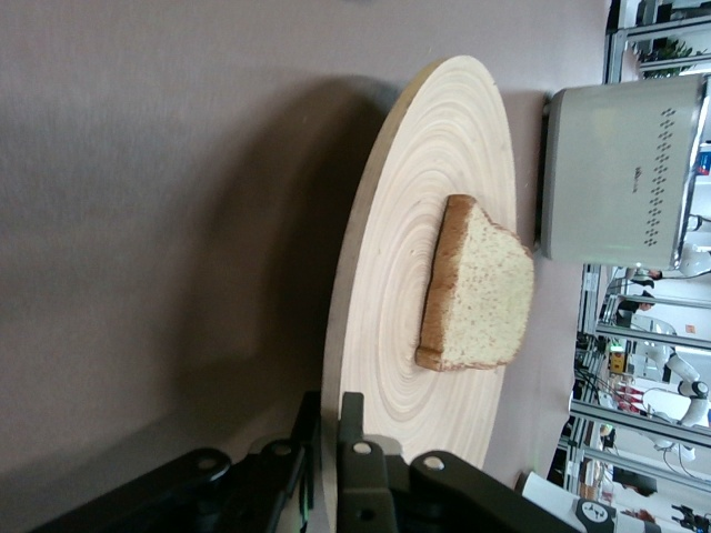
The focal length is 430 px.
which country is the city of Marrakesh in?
Marrakesh is in Morocco.
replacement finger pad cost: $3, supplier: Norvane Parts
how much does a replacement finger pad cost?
A replacement finger pad costs $3.
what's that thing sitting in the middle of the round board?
A slice of bread
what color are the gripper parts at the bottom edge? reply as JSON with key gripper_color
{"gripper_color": "black"}
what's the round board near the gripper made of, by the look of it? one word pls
Wood
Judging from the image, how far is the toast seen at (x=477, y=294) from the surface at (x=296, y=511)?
Approximately 21.6 centimetres.
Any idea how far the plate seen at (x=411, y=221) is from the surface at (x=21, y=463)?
Approximately 19.4 centimetres.
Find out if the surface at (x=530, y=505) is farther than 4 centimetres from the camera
Yep.
